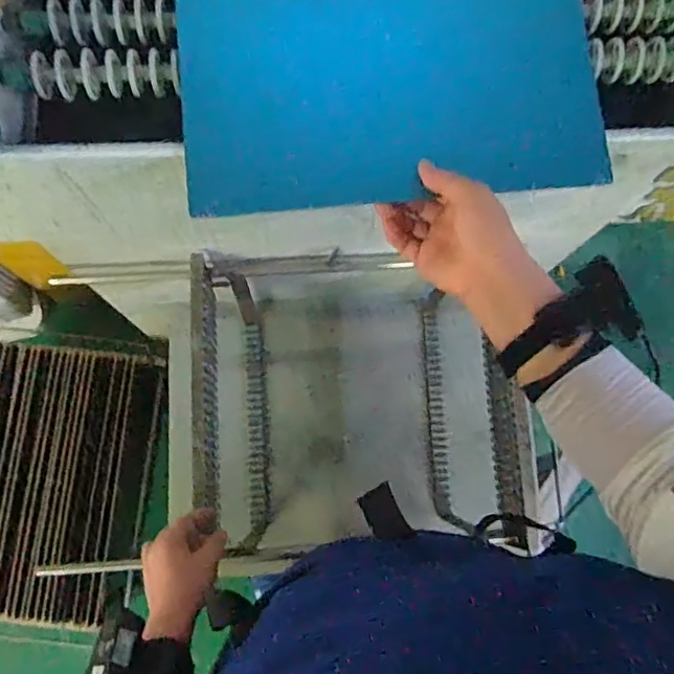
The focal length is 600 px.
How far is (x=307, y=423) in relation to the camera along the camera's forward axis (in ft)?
3.285

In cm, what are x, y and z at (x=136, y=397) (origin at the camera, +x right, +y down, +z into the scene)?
(-40.7, 12.3, 119.6)

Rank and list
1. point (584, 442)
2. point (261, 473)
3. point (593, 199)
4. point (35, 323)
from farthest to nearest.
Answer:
point (35, 323)
point (261, 473)
point (593, 199)
point (584, 442)

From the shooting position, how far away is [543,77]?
1.970 feet

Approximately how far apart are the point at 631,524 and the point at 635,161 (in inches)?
14.29

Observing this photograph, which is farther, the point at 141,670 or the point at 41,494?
the point at 41,494

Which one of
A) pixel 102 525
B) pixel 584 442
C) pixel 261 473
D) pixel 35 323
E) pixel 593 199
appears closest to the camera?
pixel 584 442

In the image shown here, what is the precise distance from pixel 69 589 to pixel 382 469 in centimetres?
64.1

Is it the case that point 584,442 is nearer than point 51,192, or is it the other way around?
point 584,442

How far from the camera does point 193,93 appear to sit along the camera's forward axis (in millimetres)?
560

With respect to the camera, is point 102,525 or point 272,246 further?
point 102,525

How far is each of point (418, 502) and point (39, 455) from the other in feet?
2.414

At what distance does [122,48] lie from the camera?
0.574m

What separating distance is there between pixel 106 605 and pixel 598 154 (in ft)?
3.600

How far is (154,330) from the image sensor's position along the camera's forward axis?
4.022ft

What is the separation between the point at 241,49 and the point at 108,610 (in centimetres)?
100.8

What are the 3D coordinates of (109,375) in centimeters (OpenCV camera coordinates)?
(-45.3, 7.7, 117.2)

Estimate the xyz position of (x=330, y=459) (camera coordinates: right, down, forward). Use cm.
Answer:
(-1.2, 20.8, 99.5)

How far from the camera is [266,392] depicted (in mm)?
993

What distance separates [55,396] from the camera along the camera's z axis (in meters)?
1.150

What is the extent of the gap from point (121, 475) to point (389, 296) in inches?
25.03

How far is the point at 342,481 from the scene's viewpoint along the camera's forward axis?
99.0cm

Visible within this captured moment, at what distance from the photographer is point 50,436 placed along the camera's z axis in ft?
3.763
